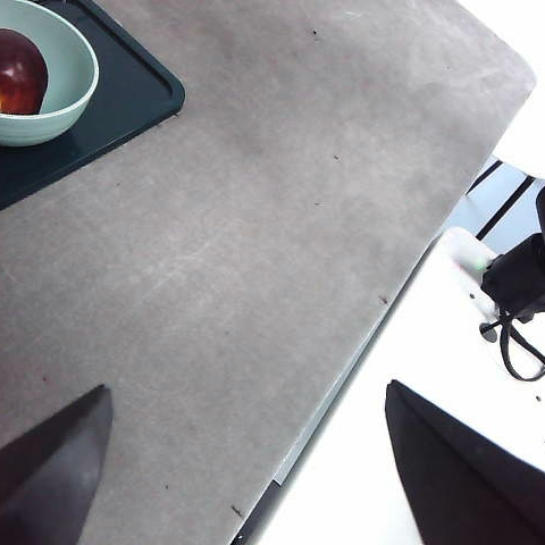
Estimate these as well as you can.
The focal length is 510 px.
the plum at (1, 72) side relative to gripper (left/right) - Left.
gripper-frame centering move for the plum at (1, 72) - Left 16 centimeters / up 8 centimeters.
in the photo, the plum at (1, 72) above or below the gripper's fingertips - Above.
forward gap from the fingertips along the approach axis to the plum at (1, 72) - 26 centimeters.
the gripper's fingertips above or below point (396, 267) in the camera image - Below.
